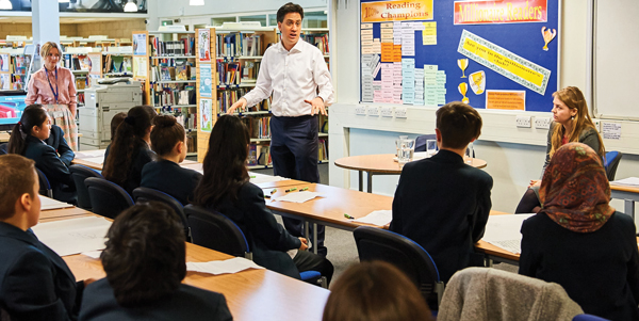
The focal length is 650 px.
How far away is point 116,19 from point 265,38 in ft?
36.4

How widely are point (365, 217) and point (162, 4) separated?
49.2ft

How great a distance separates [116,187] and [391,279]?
8.85 feet

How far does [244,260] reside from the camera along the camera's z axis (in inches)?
92.3

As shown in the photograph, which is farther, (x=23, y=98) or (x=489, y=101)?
(x=23, y=98)

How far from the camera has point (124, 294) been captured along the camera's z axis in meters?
1.38

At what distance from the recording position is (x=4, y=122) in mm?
7695

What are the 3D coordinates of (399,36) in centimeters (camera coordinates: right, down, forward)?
(79, -121, 632)

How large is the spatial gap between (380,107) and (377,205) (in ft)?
10.5

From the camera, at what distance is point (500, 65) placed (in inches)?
218

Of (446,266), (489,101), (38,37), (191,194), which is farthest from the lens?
(38,37)

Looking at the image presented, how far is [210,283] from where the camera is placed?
2.11 metres

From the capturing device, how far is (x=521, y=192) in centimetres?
553

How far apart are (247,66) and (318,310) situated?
7.54 m

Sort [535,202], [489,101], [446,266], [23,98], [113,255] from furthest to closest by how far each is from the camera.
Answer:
[23,98] > [489,101] > [535,202] > [446,266] > [113,255]

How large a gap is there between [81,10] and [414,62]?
13.2 meters

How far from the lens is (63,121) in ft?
27.0

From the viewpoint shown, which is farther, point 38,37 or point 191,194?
point 38,37

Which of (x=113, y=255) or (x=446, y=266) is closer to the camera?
(x=113, y=255)

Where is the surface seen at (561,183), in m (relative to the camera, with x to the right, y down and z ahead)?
(0.80, 0.08, 2.14)

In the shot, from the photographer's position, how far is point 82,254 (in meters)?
2.46

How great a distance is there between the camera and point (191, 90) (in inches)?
415

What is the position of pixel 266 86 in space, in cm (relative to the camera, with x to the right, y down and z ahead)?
(-43, -60, 529)
